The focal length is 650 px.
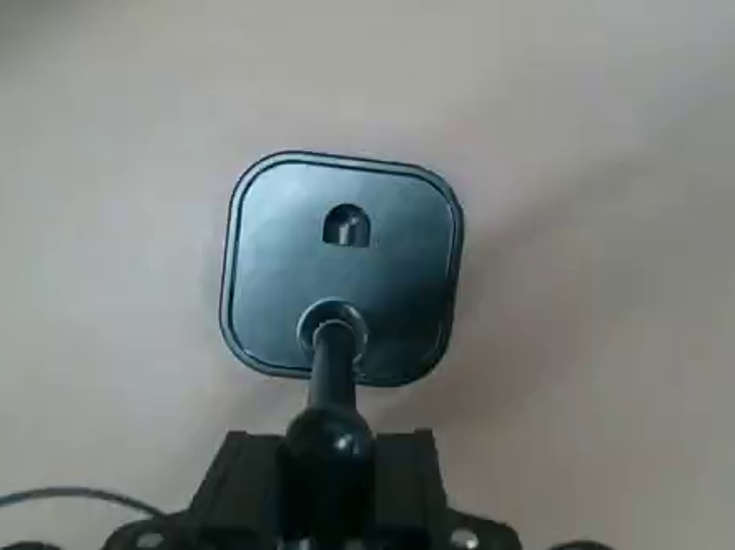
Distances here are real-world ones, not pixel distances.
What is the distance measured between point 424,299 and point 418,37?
0.144 metres

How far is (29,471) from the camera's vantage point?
1.184 feet

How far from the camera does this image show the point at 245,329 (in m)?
0.345

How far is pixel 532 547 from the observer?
37.6cm

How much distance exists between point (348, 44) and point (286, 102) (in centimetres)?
4.6

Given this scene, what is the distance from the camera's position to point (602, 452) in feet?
1.225

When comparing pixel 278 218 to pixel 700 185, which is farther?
pixel 700 185

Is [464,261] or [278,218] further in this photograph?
[464,261]

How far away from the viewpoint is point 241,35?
0.346 metres

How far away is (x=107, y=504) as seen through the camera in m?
0.364

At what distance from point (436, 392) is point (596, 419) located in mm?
95

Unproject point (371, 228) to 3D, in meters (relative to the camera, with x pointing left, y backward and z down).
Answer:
(-0.002, -0.339, -0.025)

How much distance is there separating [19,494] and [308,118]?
0.871ft

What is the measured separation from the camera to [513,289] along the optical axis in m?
0.363

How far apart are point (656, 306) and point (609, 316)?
0.028 metres

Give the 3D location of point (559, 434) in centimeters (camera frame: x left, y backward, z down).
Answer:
(-11.1, -37.1, 9.2)

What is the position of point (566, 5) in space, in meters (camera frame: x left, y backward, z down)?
(-0.110, -0.351, -0.150)

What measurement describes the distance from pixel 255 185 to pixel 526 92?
158 mm

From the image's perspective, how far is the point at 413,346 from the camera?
348 millimetres

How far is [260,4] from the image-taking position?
345 mm
